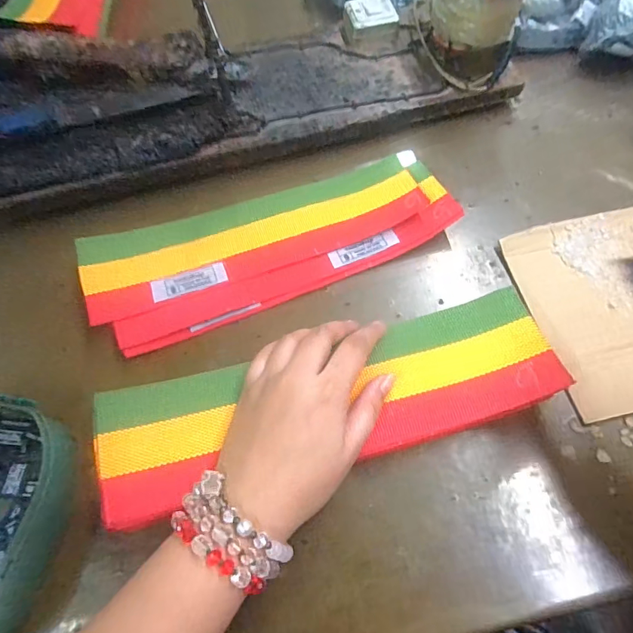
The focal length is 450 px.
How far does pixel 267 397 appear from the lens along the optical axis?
0.867ft

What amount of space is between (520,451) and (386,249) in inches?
7.16

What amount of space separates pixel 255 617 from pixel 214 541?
8.9cm

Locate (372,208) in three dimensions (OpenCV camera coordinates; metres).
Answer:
(0.048, -0.092, 0.385)

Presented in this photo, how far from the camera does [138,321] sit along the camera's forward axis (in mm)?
358

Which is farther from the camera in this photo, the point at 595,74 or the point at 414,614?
the point at 595,74

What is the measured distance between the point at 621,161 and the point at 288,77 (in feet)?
1.07

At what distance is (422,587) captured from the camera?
27.4cm

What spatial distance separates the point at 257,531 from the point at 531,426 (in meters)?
0.20

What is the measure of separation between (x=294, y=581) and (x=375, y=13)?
506 mm

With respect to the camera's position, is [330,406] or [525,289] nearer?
[330,406]

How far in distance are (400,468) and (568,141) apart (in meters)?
0.35

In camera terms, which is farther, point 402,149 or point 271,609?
point 402,149

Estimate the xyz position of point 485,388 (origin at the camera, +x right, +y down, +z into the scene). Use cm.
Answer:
(10.9, 4.7, 29.3)

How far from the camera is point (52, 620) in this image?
28.9 centimetres

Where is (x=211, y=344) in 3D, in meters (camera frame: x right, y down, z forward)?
(-0.083, 0.022, 0.356)

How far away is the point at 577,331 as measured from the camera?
1.120 feet

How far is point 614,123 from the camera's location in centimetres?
44.0

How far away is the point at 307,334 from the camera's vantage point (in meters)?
0.30

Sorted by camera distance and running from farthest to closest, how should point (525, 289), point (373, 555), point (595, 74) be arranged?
point (595, 74), point (525, 289), point (373, 555)

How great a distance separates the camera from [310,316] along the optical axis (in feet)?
1.18

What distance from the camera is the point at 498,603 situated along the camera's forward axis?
268mm

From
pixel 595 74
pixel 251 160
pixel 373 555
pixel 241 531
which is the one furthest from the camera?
pixel 595 74
